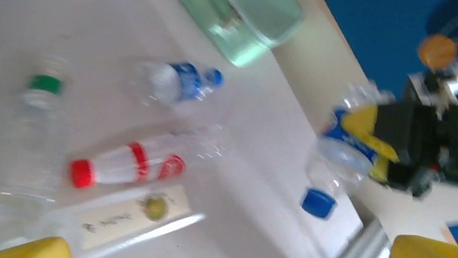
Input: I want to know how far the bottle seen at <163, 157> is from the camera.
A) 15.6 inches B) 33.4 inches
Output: A) 15.6 inches
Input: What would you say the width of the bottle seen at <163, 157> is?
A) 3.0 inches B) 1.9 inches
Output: B) 1.9 inches
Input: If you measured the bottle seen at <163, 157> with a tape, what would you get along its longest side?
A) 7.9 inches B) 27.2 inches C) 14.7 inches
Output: A) 7.9 inches
